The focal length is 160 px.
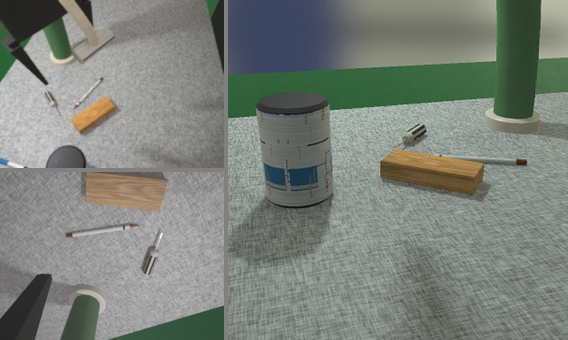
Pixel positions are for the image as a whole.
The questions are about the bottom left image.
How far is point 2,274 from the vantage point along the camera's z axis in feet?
1.268

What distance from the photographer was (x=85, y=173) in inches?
10.06

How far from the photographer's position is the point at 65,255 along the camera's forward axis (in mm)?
339

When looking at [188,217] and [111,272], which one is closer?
[188,217]

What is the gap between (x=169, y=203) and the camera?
26.9 cm

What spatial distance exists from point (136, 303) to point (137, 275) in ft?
0.277

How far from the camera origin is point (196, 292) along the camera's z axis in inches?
14.13

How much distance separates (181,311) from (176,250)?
172 millimetres

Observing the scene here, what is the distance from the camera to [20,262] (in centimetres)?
36.0

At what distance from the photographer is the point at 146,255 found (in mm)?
322

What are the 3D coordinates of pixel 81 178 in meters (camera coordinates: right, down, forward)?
(-0.050, -0.125, 0.260)

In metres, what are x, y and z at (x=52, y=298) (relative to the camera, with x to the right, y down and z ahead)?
(-0.157, 0.111, 0.413)

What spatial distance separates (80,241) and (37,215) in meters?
0.093

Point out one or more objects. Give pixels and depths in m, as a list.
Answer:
- screwdriver (151, 259): 0.306 m
- block (125, 190): 0.242 m
- pen (101, 230): 0.295 m

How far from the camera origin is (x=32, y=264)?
0.361 metres

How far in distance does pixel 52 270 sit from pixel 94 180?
0.223 metres
